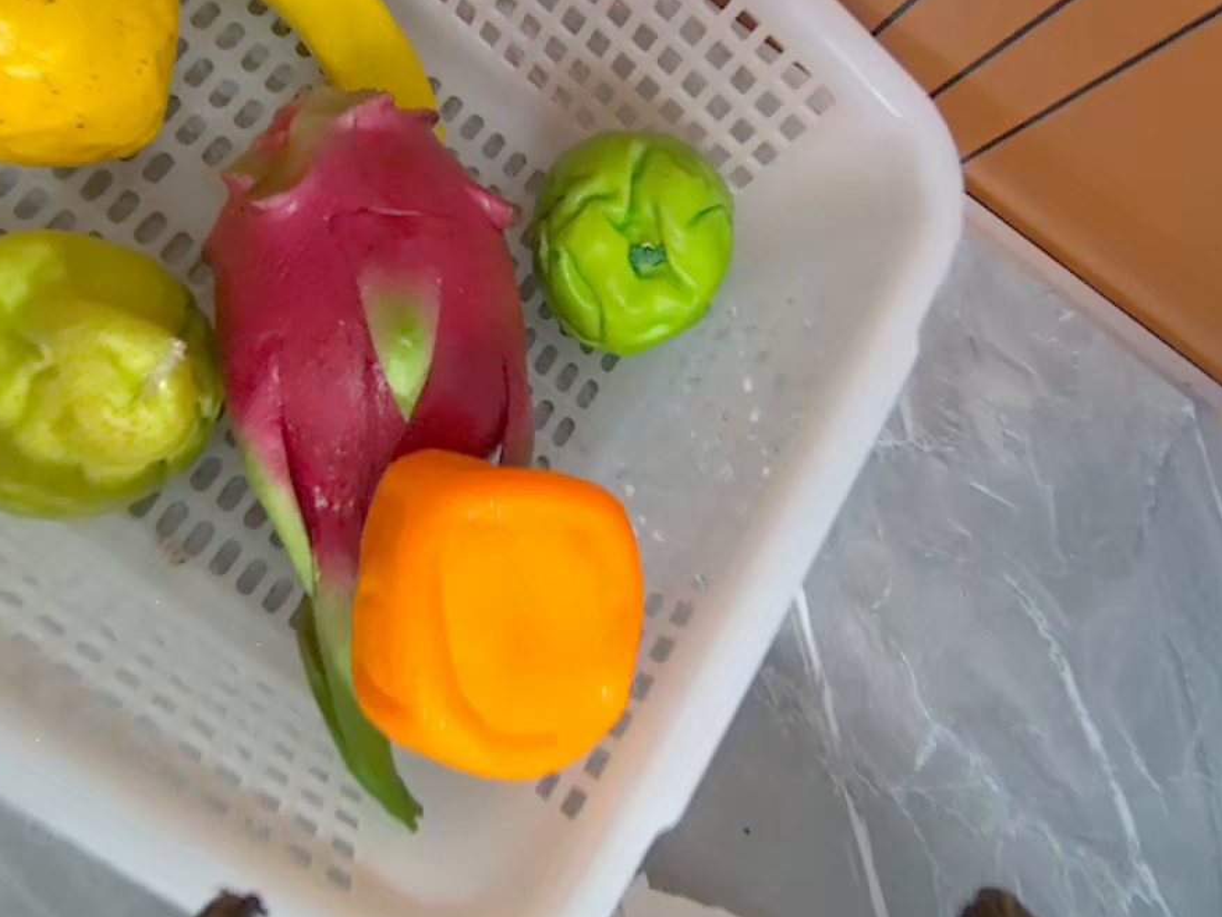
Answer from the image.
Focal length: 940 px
Prompt: Does the orange fruit at (x=495, y=615) have a width smaller than 40 millimetres? Format: JSON
Response: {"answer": false}

Prompt: Tell me: right or left, which way does the dragon fruit at (x=365, y=301) have to move to be centred across the width of the photo? Format: JSON
Response: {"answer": "right"}

Prompt: Answer down or up: on screen, which way is the dragon fruit at (x=365, y=301) from the orange fruit at (x=495, y=615)? Format: JSON
Response: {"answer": "up"}

